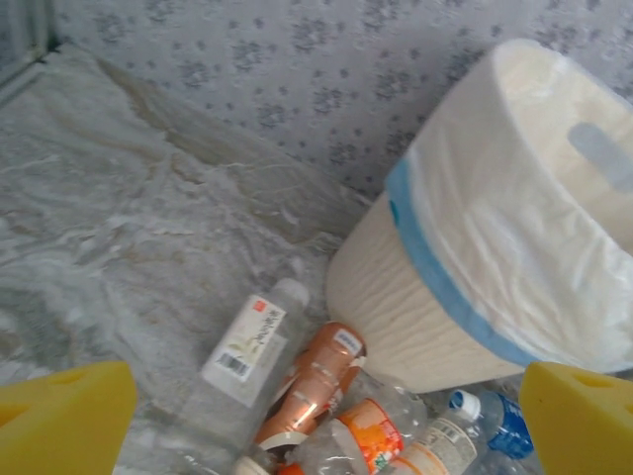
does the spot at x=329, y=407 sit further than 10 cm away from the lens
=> yes
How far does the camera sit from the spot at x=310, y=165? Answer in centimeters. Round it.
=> I'd say 59 cm.
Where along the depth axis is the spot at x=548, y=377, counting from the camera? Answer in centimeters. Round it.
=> About 8 cm.
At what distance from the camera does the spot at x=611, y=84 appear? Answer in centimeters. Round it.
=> It's about 43 cm away.
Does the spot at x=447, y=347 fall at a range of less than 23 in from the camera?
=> yes
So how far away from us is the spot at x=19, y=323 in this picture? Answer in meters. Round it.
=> Approximately 0.32 m.
